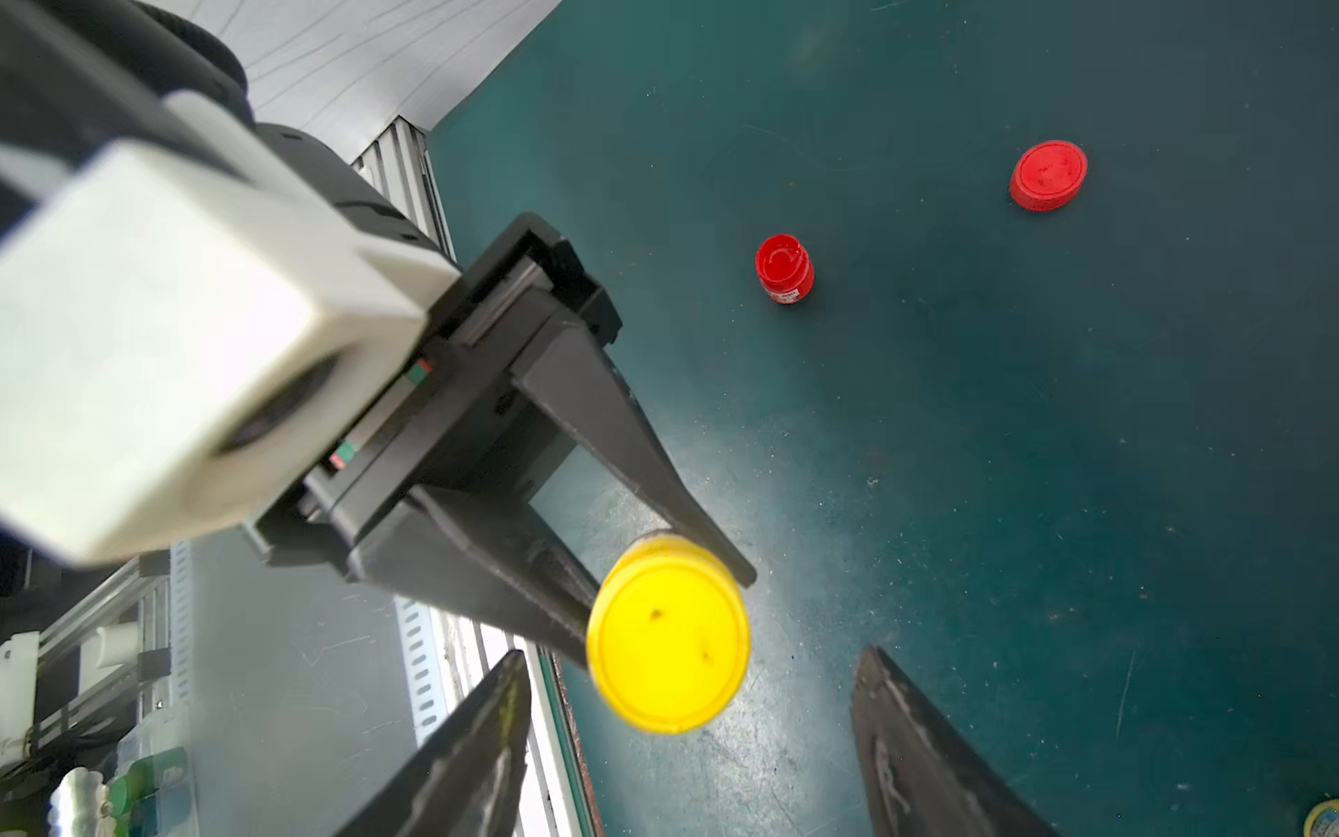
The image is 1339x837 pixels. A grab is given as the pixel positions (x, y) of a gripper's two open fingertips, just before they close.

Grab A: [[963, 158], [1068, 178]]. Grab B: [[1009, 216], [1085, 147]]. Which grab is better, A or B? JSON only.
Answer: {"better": "B", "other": "finger_hits_object"}

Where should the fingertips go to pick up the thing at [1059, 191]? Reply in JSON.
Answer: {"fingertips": [[992, 173], [1105, 194]]}

